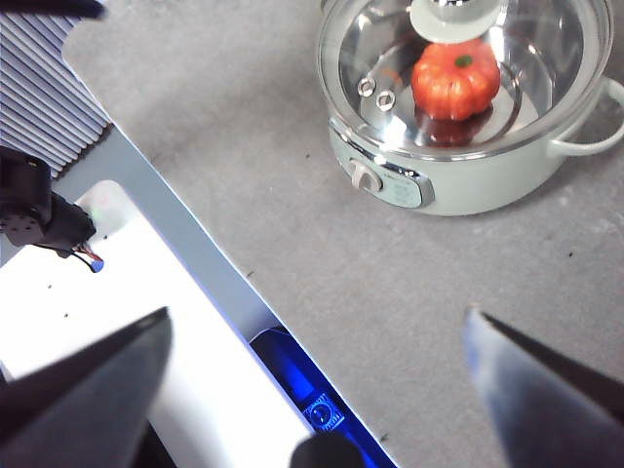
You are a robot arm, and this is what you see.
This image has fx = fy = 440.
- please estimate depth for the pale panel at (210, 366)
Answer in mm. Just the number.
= 527
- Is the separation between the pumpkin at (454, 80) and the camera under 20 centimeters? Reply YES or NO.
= NO
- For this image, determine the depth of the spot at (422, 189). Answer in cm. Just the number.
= 38.2
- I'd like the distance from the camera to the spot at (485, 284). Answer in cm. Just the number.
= 43.1
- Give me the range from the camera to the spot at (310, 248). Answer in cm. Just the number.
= 48.9
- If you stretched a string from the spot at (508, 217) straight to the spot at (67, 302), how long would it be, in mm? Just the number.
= 547
